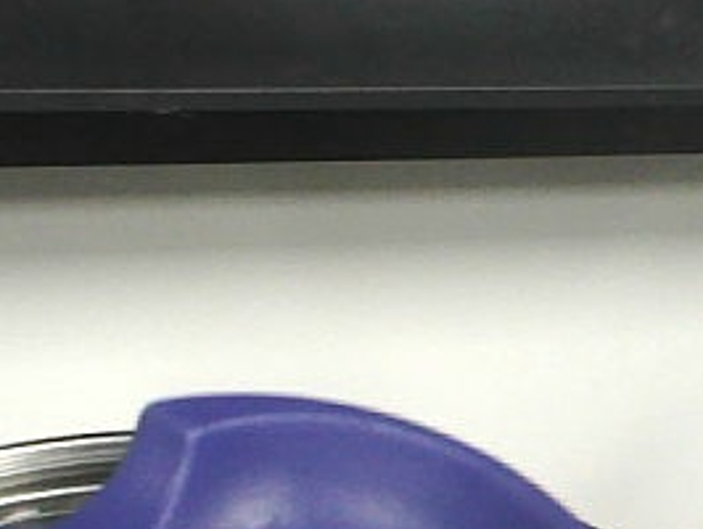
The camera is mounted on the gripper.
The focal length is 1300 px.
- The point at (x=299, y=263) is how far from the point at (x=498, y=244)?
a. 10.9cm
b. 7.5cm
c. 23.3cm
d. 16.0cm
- b.
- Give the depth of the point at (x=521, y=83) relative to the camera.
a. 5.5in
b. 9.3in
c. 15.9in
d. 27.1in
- c.
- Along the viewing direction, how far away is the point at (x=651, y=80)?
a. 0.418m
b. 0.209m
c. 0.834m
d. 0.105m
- a.
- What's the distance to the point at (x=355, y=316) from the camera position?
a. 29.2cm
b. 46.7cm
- b.
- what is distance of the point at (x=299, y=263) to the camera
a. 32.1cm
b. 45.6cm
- b.
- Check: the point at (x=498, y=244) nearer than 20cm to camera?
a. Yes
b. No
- b.
